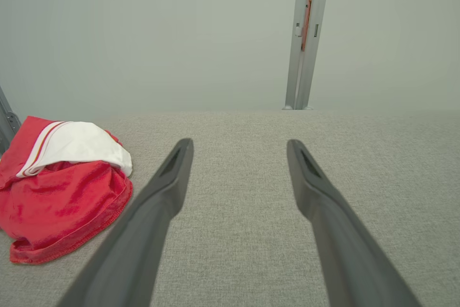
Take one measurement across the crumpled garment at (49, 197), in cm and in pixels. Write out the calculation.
Real size ≈ 16.1 cm
Opposite edges: (10, 248), (102, 129)
Apparent size = sqrt((102 - 10)^2 + (248 - 129)^2) = 150 px
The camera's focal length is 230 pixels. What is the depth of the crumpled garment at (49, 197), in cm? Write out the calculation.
Distance from the camera = focal length * real size / apparent size = 230 * 16.1 / 150 = 24.7 cm
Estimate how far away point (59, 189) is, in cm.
25.4
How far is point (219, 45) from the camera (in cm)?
70.9
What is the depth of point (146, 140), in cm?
39.0
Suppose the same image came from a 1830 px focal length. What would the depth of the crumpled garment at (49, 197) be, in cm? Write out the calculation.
Distance from the camera = focal length * real size / apparent size = 1830 * 16.1 / 150 = 196.4 cm
